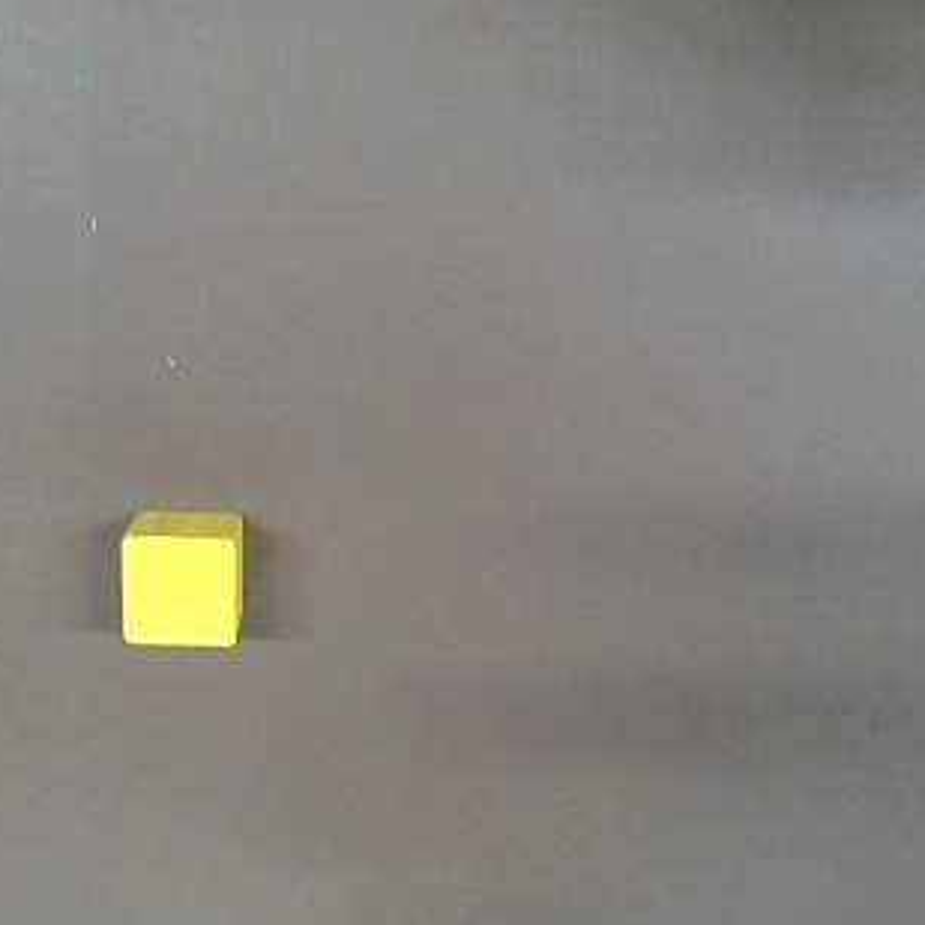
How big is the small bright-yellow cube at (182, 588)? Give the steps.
Actual size ≈ 5.9 cm
Endpoints: (182, 513), (182, 645)
Size in pixels = 645 − 513 = 132 px
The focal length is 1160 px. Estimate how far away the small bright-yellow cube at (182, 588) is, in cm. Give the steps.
Distance = focal length × actual size / size in pixels = 1160 × 5.9 / 132 = 51.8 cm
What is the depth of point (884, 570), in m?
0.544
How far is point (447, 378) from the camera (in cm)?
52.0
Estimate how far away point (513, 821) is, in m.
0.584
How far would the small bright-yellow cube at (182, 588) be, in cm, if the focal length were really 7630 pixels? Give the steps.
Distance = focal length × actual size / size in pixels = 7630 × 5.9 / 132 = 341.0 cm
